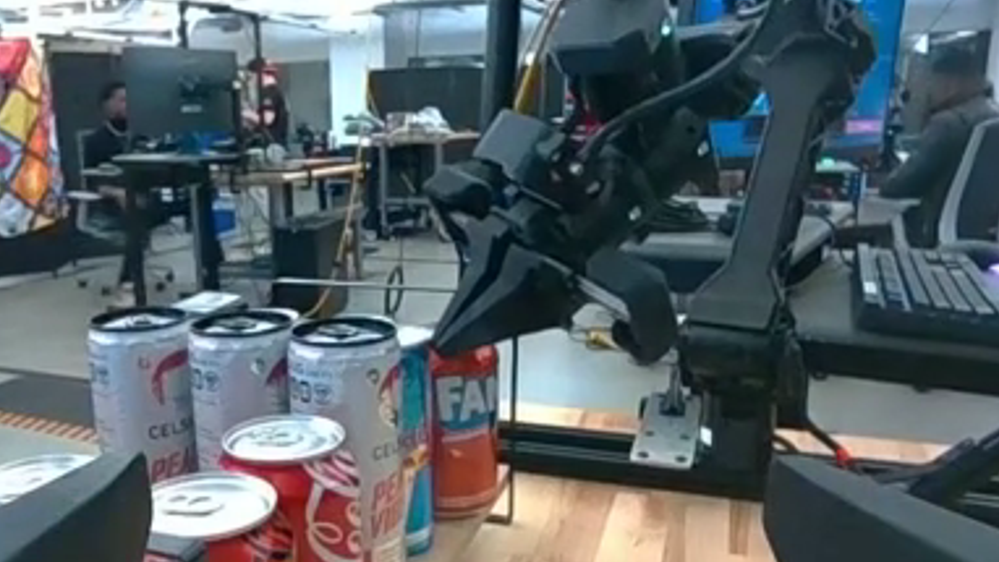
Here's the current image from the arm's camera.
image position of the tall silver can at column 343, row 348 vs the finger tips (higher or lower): higher
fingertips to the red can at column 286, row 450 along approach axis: 23 cm
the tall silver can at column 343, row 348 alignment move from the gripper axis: 3 cm left, then 9 cm down
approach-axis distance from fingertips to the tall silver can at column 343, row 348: 28 cm
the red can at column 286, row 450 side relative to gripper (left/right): left
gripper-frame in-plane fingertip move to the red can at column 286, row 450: 5 cm left, then 11 cm down
